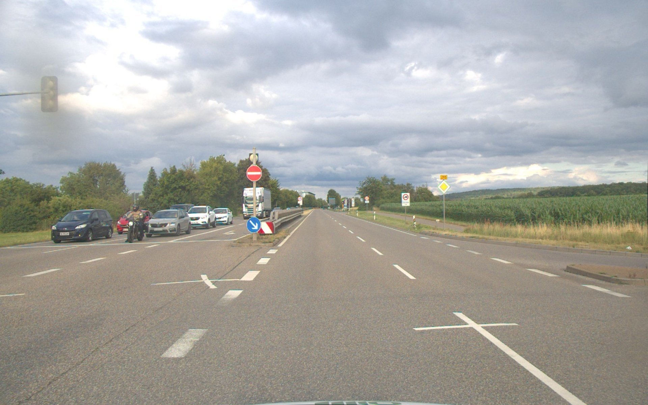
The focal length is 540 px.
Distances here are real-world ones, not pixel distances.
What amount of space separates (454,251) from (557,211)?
24248 mm

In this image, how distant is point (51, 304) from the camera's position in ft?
29.9

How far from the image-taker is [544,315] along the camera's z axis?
26.4 ft

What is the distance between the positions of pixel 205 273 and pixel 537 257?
1105 centimetres

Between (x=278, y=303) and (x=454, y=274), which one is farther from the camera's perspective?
(x=454, y=274)

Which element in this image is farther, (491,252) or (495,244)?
(495,244)

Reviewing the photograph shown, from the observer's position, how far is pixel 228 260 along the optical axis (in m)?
15.5

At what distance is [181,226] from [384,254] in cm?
1595

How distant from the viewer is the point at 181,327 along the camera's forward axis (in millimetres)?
7004

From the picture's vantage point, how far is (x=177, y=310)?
26.8 feet

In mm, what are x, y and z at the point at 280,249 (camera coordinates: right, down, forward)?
(-1751, 1697, 19401)

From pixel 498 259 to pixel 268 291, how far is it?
956cm

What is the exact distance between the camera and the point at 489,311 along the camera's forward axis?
825 cm

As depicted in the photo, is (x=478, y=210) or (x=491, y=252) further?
(x=478, y=210)

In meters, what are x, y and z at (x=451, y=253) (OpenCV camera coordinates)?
(4.22, 1.81, 18.91)

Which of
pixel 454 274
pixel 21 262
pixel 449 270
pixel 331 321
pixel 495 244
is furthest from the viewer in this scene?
pixel 495 244

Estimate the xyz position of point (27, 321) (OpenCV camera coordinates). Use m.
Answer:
(-4.19, 1.62, 7.58)

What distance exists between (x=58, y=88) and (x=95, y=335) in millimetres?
18338

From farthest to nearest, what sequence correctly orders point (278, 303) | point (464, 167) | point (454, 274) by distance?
1. point (464, 167)
2. point (454, 274)
3. point (278, 303)

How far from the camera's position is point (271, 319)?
24.9ft

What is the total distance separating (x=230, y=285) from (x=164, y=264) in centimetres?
477

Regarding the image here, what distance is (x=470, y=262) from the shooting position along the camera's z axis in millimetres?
16142

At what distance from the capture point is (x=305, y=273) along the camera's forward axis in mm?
12898
